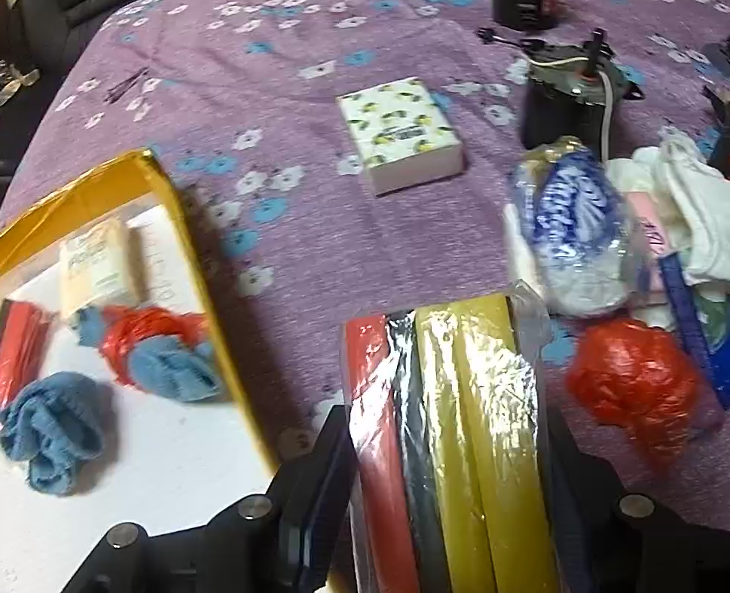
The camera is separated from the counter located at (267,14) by 16.3 inches.
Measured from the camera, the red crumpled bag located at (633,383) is 6.1 inches away.
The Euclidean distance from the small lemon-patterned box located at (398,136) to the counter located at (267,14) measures 11.6 inches.
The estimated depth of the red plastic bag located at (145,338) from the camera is 7.6 inches.
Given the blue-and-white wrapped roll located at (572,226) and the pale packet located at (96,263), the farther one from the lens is the pale packet.
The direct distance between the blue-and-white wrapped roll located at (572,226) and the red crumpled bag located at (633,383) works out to 2.6 inches.
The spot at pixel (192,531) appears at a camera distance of 3.1 inches.
